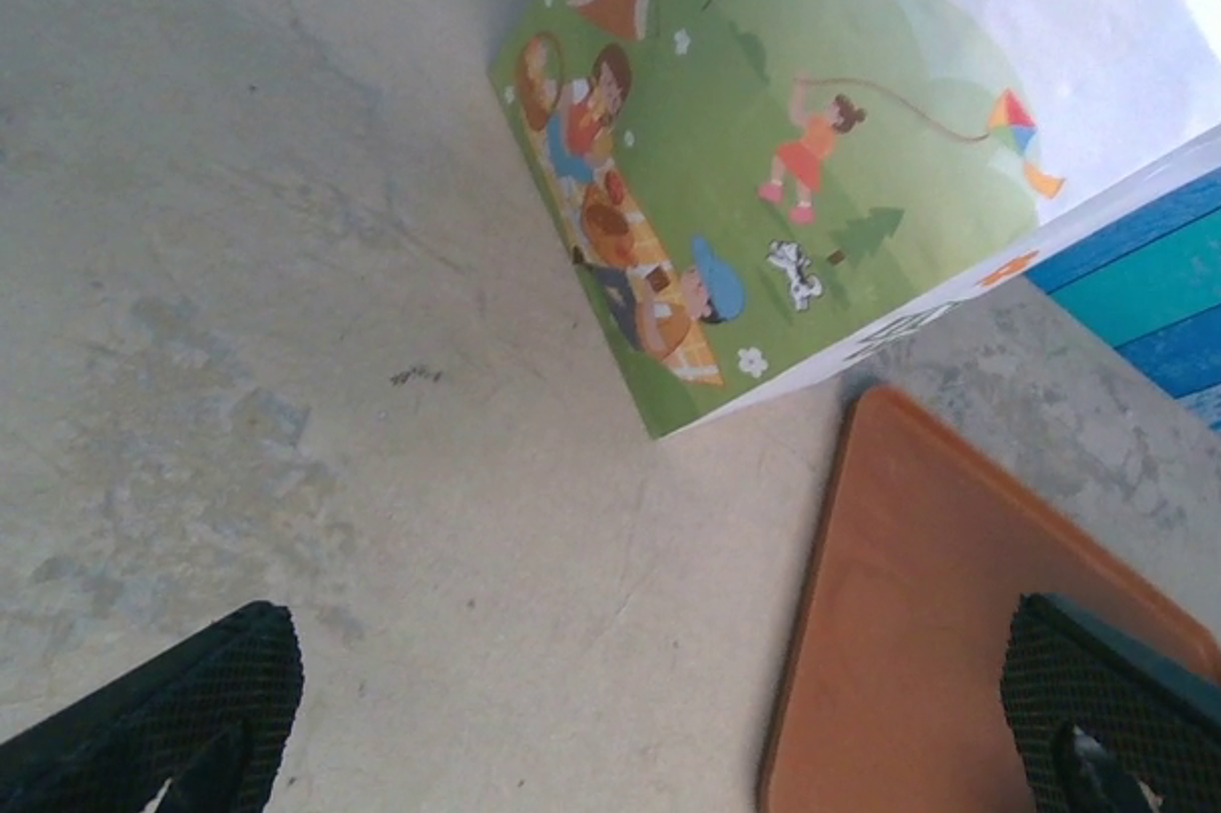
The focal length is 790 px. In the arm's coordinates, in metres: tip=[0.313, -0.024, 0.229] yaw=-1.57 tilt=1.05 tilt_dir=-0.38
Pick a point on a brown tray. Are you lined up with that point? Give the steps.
Brown tray: pixel (890, 749)
Where the gripper would land, going straight down: (302, 716)
Gap right in the image ~ 0.274 m
Gap up in the image ~ -0.009 m
Image right, in the arm's axes = (cos(yaw), sin(yaw)) = (cos(-1.57), sin(-1.57)) = (0.001, -1.000)
Image up, in the arm's axes = (-sin(yaw), cos(yaw)) = (1.000, 0.001)
Move = gap right * image right + gap up * image up = 0.274 * (0.001, -1.000) + (-0.009) * (1.000, 0.001) = (-0.009, -0.274) m
Target = tip + move = (0.313, -0.024) + (-0.009, -0.274) = (0.304, -0.298) m
Length of the move = sqrt((-0.009)**2 + (-0.274)**2) = 0.274 m
Lined up (within 0.02 m)? 0.274 >= 0.02, so no
